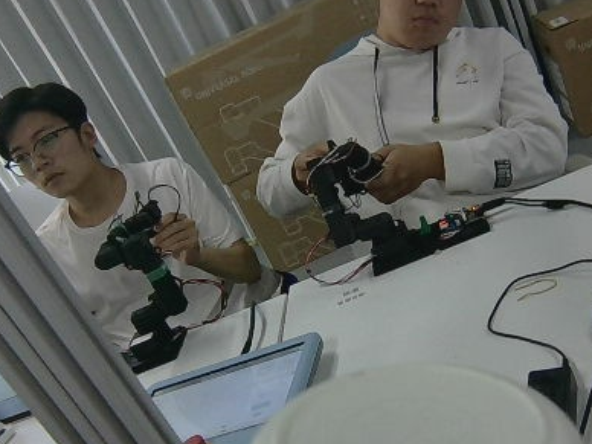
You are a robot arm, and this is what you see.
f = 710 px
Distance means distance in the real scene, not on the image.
1. What is the Euclidean distance between the spot at column 188, row 334 and the spot at column 51, row 29?
8.1 feet
2. Camera distance of the spot at column 283, row 87?
9.4 feet
3. Find the real distance, not the image one, between the spot at column 266, row 92 and the spot at column 553, row 141.
5.5 feet
4. Of the spot at column 188, row 334 and the spot at column 266, row 92, which is a longer way from the camera?
the spot at column 266, row 92
5. what is the distance from camera to the spot at column 553, row 141 minus the distance to the spot at column 490, row 220
0.9 feet
6. i need the depth for the spot at column 51, row 29
10.9 feet
